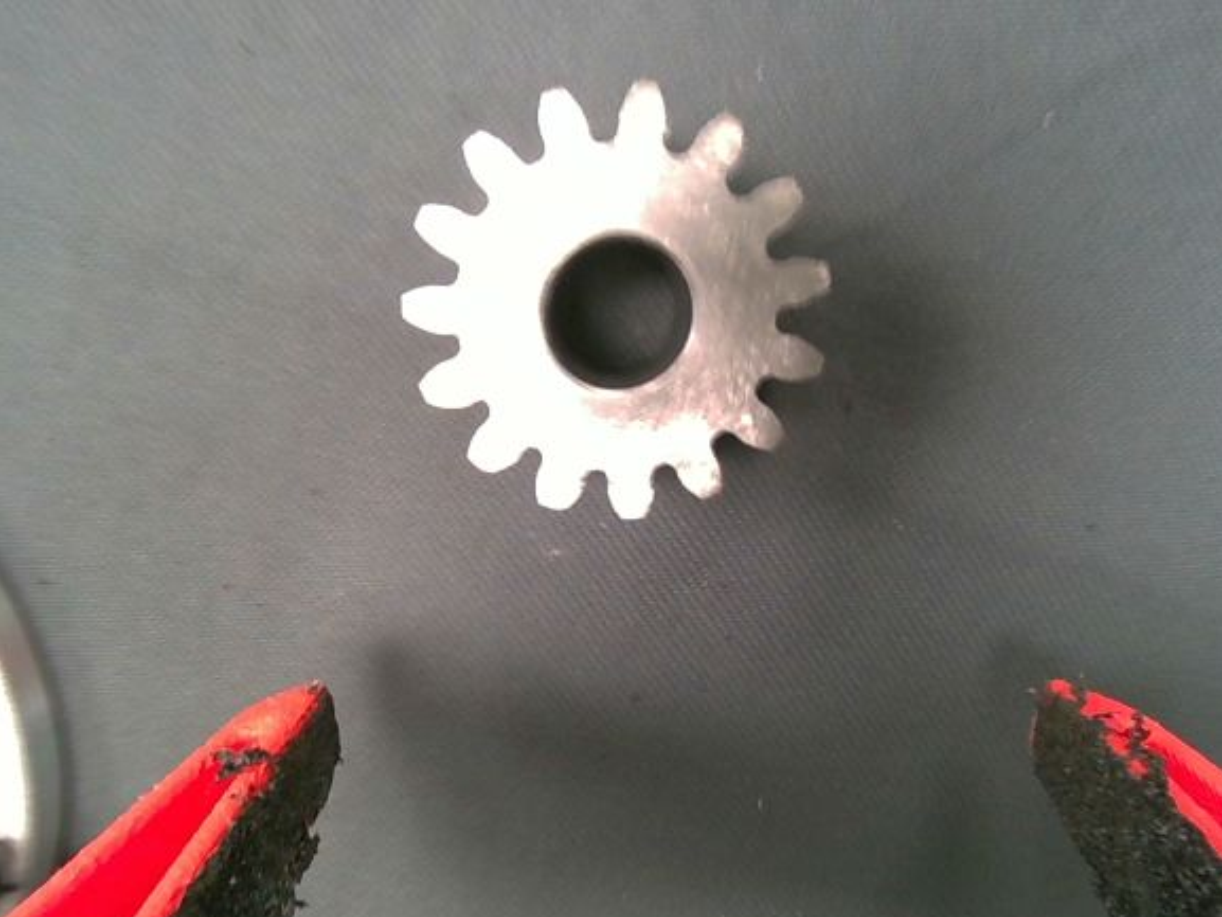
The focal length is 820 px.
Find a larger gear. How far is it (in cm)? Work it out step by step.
Pixel: (594, 191)
Edges: (525, 452), (723, 114)
Size in pixels = sqrt((723 - 525)^2 + (452 - 114)^2) = 392 px
Physical size ≈ 3.9 cm
Distance = focal length * physical size / size in pixels = 820 * 3.9 / 392 = 8.2 cm
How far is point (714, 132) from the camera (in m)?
0.078
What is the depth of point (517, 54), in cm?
9.8
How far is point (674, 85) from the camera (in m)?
0.099
